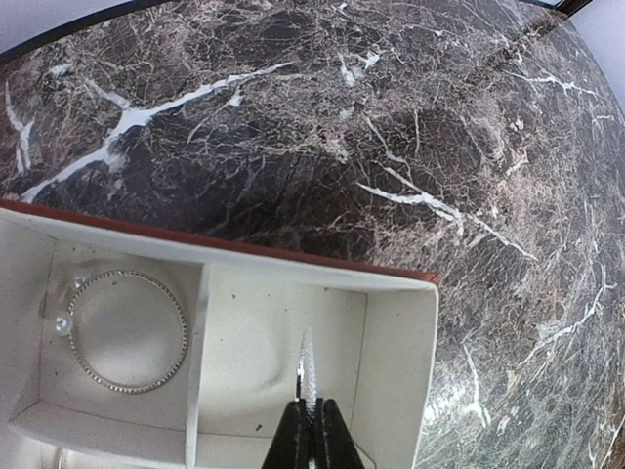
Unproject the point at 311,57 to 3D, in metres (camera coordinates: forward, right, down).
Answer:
(0.197, 0.004, -0.116)

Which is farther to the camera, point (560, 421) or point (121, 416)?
point (560, 421)

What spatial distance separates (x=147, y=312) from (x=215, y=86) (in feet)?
0.42

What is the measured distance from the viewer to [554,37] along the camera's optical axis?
0.34 meters

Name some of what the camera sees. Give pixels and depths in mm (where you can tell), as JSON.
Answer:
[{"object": "red-brown box", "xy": [400, 352], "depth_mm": 132}, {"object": "small clear bead", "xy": [62, 325]}, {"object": "thin silvery hoop", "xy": [308, 363]}]

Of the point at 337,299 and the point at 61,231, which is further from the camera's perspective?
the point at 337,299

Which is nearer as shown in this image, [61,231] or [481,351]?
[61,231]

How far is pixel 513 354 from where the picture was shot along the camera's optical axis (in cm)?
20.4

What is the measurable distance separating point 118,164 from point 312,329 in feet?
0.42

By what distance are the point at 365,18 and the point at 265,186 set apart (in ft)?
0.54

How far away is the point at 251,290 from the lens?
0.509 feet

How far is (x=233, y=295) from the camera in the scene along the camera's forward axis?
15.2 cm

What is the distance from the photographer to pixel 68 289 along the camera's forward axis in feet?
0.42

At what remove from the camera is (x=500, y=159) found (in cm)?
23.3

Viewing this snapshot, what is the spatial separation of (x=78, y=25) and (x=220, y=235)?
0.17 m

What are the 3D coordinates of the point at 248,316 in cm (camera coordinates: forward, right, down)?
(15.2, -2.6, 3.7)

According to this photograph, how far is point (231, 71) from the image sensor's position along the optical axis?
0.587 feet

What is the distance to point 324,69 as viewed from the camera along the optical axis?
19.8 cm
